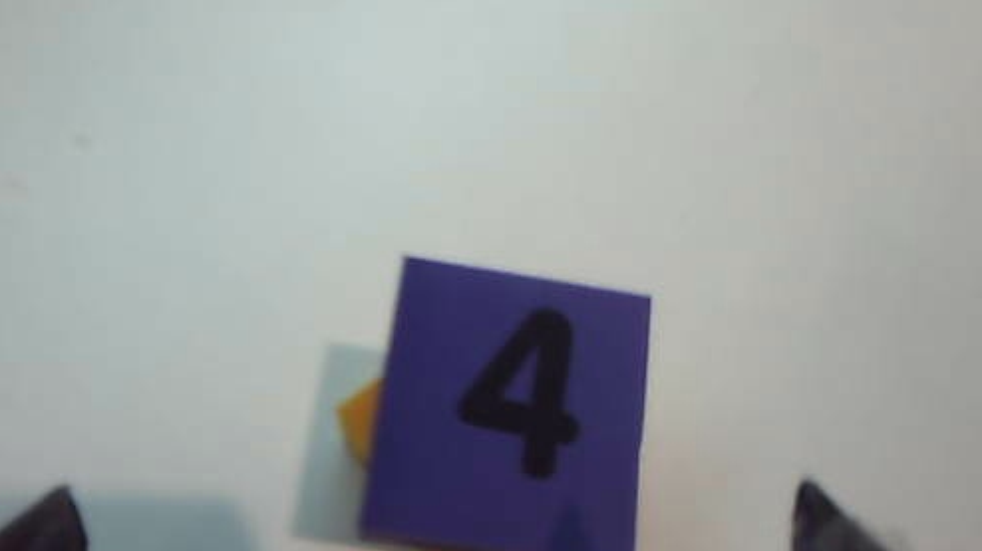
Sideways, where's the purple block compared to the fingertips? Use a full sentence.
Seen from the wrist camera, the purple block is offset from the fingertips by 0.3 inches to the right.
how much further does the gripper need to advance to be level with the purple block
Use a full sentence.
The gripper's remaining advance to be level with the purple block is 2.4 inches.
